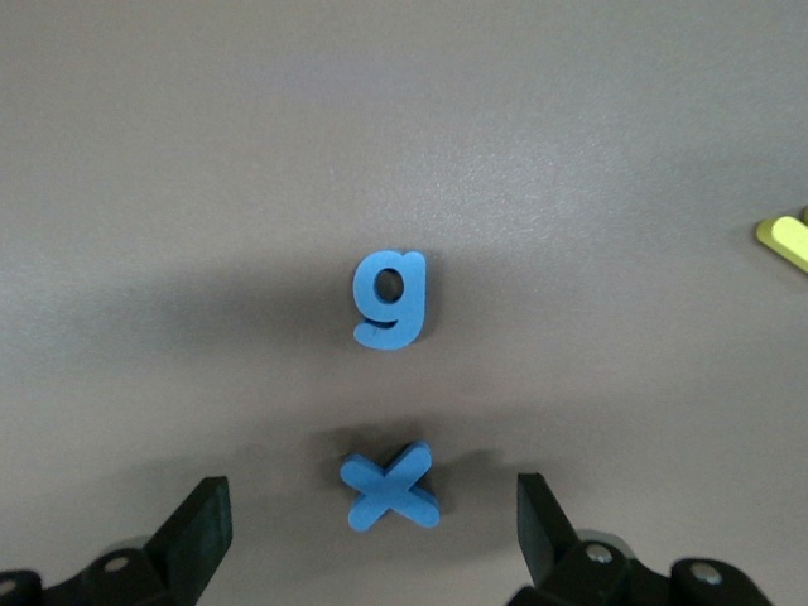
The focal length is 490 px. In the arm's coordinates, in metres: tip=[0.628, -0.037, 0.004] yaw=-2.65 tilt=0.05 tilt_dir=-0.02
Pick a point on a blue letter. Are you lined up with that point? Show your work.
Blue letter: pixel (394, 322)
Where the gripper would land: (374, 482)
Error right in the picture ≈ 0.007 m
Error up in the picture ≈ 0.054 m
Picture right, in the arm's axes = (cos(yaw), sin(yaw)) = (cos(-2.65), sin(-2.65)) = (-0.882, -0.472)
Picture up, in the arm's axes = (-sin(yaw), cos(yaw)) = (0.472, -0.882)
Move = error right * picture right + error up * picture up = 0.007 * (-0.882, -0.472) + 0.054 * (0.472, -0.882) = (0.019, -0.051) m
New position = tip + move = (0.628, -0.037) + (0.019, -0.051) = (0.647, -0.088) m
Length of the move = sqrt(0.019^2 + (-0.051)^2) = 0.054 m
Lined up (within 0.02 m)? 0.054 >= 0.02, so no
